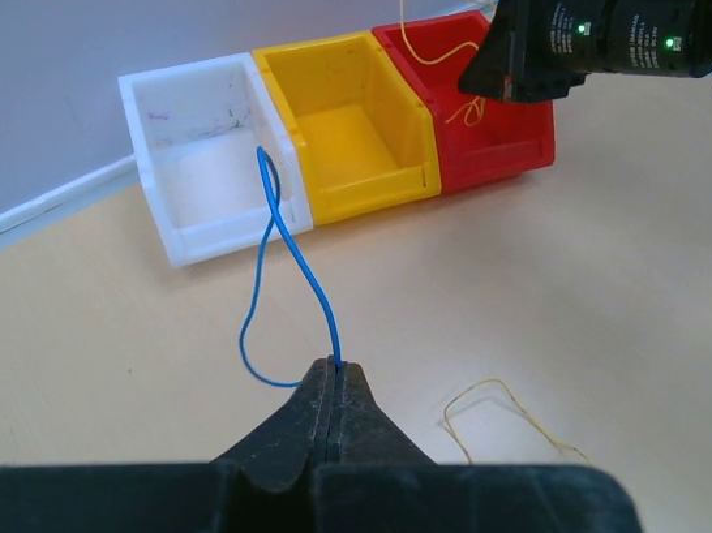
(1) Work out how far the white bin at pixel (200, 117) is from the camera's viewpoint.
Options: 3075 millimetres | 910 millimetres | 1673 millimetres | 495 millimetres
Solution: 495 millimetres
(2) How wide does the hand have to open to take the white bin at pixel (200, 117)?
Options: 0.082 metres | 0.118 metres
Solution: 0.118 metres
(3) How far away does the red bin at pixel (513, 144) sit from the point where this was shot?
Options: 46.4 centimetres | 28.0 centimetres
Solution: 46.4 centimetres
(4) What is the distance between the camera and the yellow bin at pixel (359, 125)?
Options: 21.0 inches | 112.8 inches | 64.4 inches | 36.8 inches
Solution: 21.0 inches
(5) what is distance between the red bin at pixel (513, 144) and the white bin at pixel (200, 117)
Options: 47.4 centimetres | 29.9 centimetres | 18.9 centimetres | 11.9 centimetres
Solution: 29.9 centimetres
